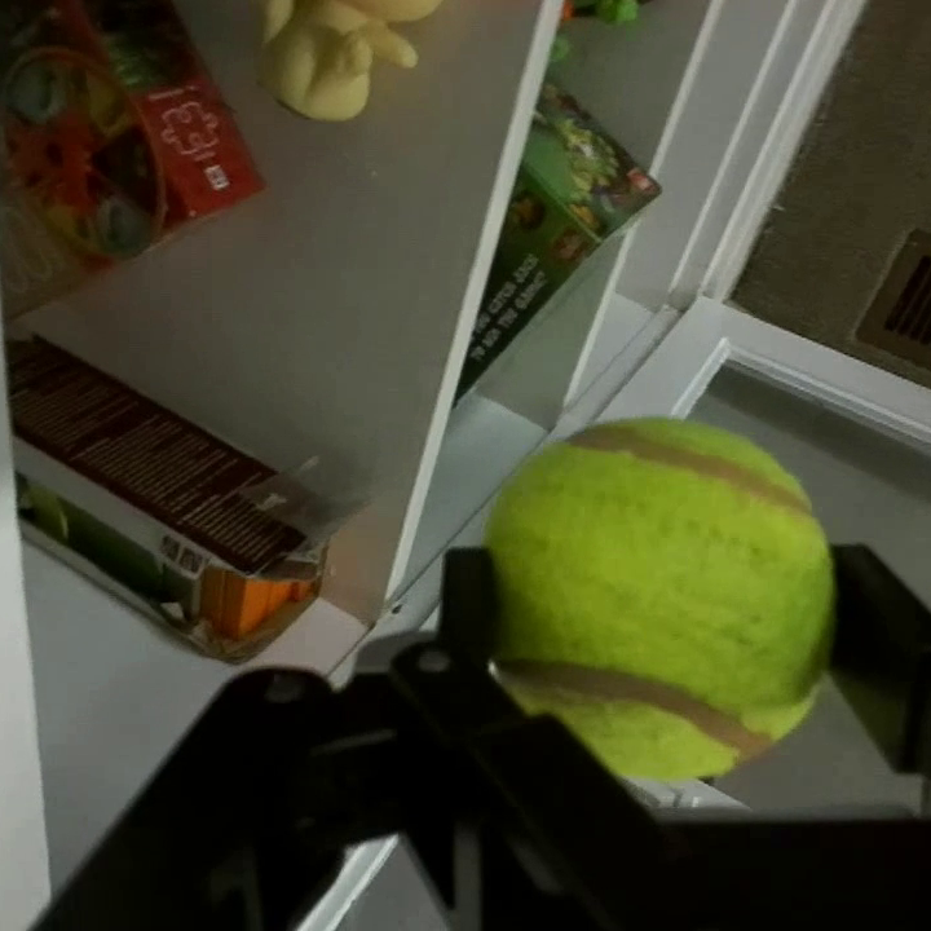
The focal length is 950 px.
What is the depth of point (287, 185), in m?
0.472
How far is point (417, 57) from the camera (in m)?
0.404
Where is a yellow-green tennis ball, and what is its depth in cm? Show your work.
Pixel: (656, 541)
Edges: (651, 419), (672, 779)
Apparent size = √((672 − 651)² + (779 − 419)²) = 361 px
Real size ≈ 5.9 cm
Depth = focal length × real size ÷ apparent size = 950 × 5.9 ÷ 361 = 15.5 cm
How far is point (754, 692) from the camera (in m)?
0.144
